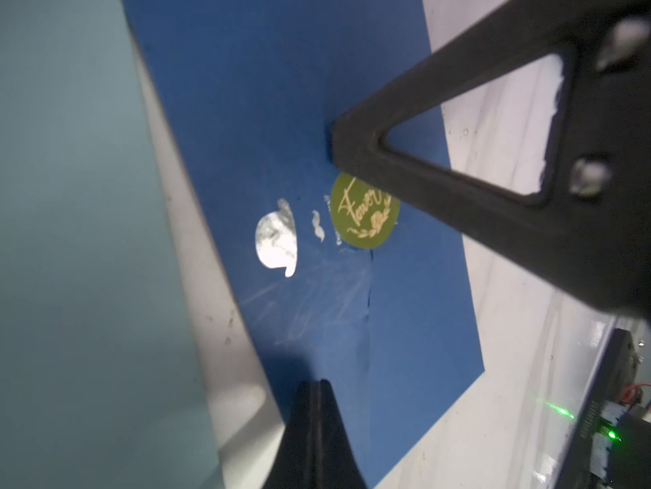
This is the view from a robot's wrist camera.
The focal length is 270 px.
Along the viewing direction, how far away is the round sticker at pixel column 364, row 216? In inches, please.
Roughly 4.3 inches.

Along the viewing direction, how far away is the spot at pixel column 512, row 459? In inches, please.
Roughly 7.7 inches.

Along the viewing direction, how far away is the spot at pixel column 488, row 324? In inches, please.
Roughly 6.5 inches.

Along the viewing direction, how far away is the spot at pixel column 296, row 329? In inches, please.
Roughly 3.9 inches.

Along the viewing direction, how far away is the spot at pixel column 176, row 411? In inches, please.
Roughly 3.1 inches.

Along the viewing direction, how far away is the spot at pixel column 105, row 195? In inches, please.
Roughly 2.6 inches.

